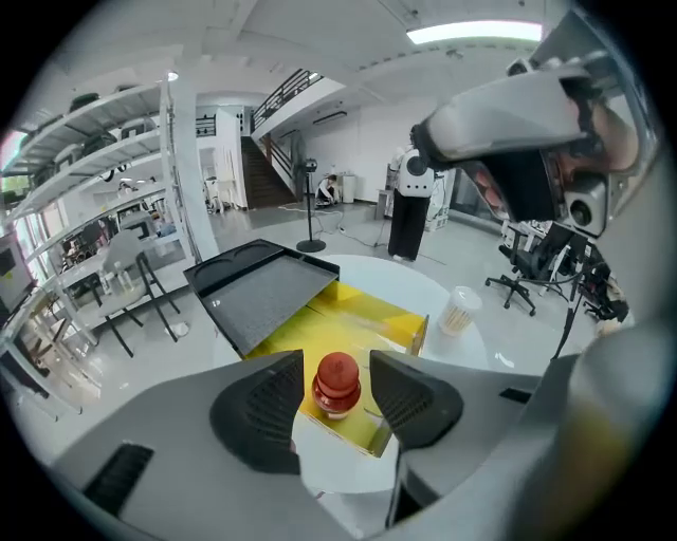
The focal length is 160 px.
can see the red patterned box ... no
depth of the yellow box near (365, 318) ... 27.8 cm
